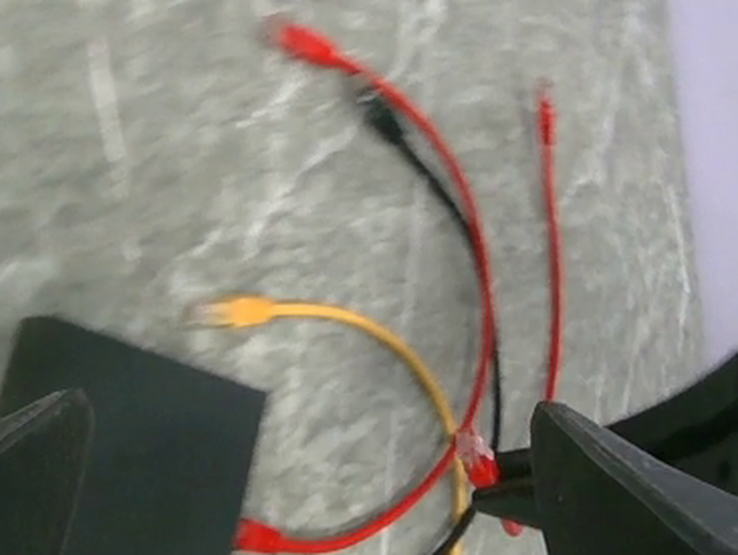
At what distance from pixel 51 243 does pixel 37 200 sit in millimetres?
16

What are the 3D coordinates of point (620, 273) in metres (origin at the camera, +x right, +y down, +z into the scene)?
(0.198, -0.003, 0.631)

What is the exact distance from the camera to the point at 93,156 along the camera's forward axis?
0.301 meters

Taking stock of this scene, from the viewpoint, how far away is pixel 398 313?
426 mm

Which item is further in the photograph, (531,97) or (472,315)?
(531,97)

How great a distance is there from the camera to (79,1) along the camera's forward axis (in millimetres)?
302

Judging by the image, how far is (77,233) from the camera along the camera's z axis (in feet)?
0.961

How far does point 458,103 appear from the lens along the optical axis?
484 mm

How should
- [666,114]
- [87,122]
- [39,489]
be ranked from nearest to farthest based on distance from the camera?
[39,489], [87,122], [666,114]

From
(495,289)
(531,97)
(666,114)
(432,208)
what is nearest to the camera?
(432,208)

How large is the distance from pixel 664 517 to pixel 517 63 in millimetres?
484

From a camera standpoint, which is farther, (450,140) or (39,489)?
(450,140)

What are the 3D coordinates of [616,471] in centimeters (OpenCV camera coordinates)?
(3.3, 2.6, 10.5)

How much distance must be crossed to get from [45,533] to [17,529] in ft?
0.039

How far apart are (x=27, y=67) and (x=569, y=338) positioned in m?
0.403

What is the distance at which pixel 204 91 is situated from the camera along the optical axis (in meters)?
0.342

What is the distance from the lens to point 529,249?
531 millimetres

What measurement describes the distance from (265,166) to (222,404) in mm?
117

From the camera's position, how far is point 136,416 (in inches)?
10.85

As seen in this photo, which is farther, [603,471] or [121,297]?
[121,297]

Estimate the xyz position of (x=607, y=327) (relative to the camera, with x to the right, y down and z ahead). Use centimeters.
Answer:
(18.2, 3.9, 61.0)

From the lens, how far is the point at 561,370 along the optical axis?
1.810 feet

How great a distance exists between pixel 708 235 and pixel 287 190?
21.16 inches
